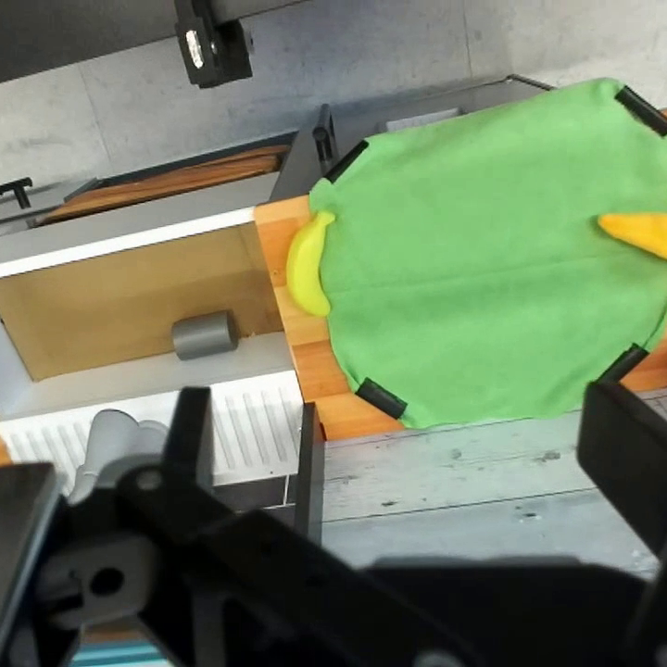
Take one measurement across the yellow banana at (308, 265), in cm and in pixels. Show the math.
True size ≈ 8.3 cm
Endpoints: (306, 312), (311, 215)
Size in pixels = √((311 − 306)² + (312 − 215)²) = 97 px
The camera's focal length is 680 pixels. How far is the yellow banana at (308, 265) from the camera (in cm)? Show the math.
Depth = focal length × true size / size in pixels = 680 × 8.3 / 97 = 58.2 cm
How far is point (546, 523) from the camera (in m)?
0.511
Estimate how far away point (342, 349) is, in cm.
61.2
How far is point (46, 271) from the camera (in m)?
0.731
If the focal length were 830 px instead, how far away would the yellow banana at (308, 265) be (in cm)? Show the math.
Depth = focal length × true size / size in pixels = 830 × 8.3 / 97 = 71.0 cm
